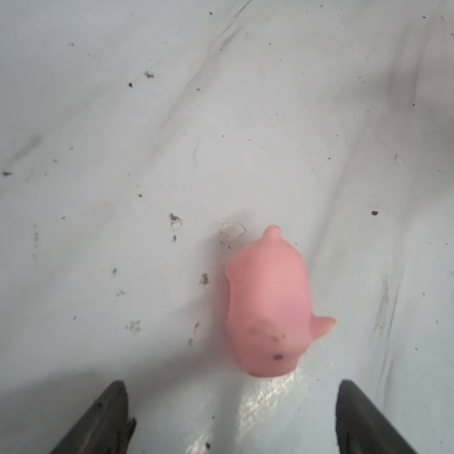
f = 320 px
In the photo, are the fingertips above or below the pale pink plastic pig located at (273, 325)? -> below
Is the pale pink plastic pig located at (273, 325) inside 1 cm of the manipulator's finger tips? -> no
